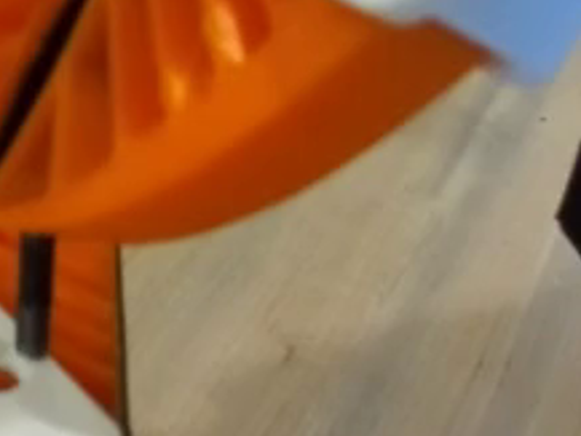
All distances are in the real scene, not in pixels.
Going straight from the spot at (435, 14) to the spot at (440, 311) covers 335 millimeters.
Relative to the camera, the spot at (421, 177) sits at a depth of 498 millimeters.
Along the camera's viewing axis, the spot at (435, 14) is 100 millimeters out.
The estimated depth of the spot at (502, 41) from the camera is 110 millimeters.
In terms of distance to the camera, between the spot at (429, 46) and the spot at (440, 311) the larger belongs to the spot at (440, 311).
The spot at (143, 38) lies at roughly 127 millimeters from the camera.
